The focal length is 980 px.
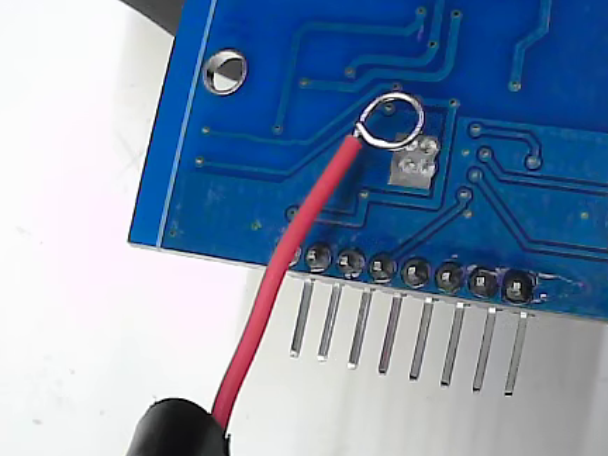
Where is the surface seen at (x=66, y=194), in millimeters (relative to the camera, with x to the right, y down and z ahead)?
(-68, -9, 272)

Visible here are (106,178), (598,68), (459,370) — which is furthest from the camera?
(106,178)

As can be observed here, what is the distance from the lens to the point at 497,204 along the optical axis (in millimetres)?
145

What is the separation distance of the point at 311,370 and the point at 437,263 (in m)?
0.09

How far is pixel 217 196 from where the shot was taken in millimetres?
162

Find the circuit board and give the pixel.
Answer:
[552,47]

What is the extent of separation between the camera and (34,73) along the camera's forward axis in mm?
286

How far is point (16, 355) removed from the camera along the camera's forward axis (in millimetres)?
269

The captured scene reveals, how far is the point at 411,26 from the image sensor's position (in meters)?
0.16

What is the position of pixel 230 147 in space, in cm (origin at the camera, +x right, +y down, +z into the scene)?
(-1.2, -1.4, 16.3)

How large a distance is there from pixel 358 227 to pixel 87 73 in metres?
0.15

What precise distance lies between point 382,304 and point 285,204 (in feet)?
0.26

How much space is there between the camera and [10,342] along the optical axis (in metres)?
0.27

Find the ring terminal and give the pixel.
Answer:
[390, 118]

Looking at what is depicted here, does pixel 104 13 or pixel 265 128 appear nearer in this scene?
pixel 265 128

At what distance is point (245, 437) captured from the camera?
23.7 cm

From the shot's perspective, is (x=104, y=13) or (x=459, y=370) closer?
(x=459, y=370)

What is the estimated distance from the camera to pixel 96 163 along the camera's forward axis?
0.886 ft

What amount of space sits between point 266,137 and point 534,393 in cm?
9.4
